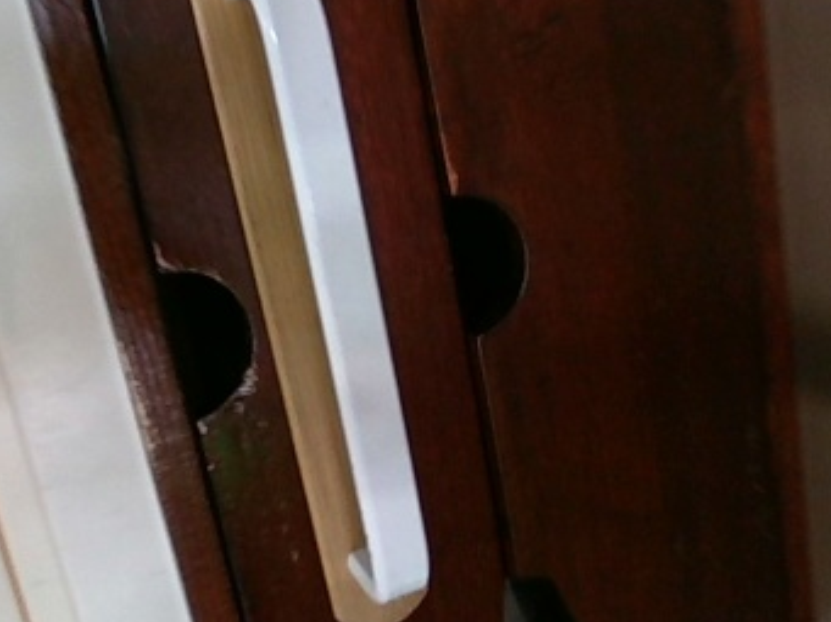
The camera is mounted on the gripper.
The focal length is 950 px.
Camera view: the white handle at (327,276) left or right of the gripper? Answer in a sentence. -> Horizontally, the white handle at (327,276) is offset from the gripper to the right.
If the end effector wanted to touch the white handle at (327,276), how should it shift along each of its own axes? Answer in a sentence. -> Measured from the fingertips in the gripper frame, the white handle at (327,276) lies 0.7 inches to the right, 1.4 inches up and 2.6 inches forward.
